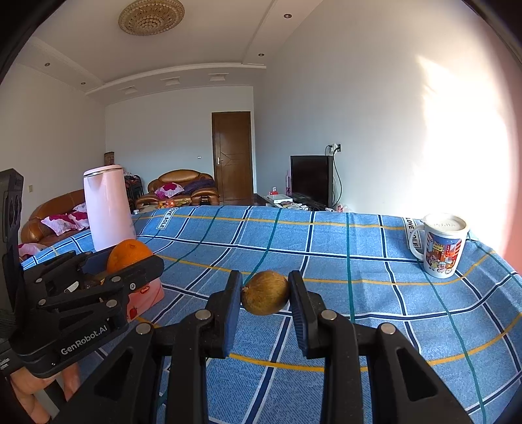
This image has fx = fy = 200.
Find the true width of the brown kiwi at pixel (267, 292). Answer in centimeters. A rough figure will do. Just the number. 3
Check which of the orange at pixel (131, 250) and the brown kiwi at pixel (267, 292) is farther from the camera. orange
